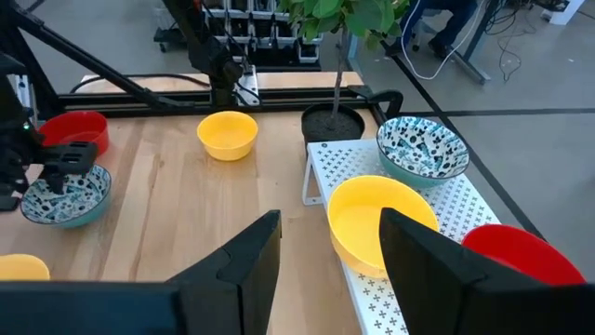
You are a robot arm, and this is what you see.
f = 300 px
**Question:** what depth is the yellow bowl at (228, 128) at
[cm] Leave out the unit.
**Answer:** 64.9

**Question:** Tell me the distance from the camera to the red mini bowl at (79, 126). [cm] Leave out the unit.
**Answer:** 61.1

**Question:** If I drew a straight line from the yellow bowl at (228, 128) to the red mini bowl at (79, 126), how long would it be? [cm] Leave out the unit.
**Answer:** 30.0

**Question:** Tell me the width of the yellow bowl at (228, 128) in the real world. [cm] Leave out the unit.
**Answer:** 11.3

